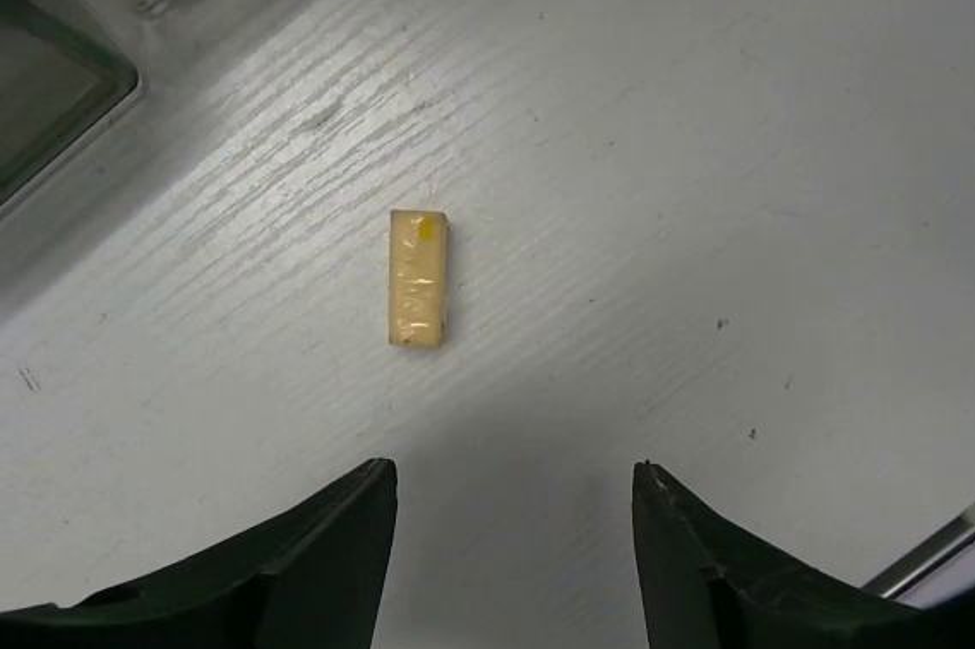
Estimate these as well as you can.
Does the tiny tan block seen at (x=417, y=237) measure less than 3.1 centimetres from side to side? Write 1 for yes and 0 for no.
1
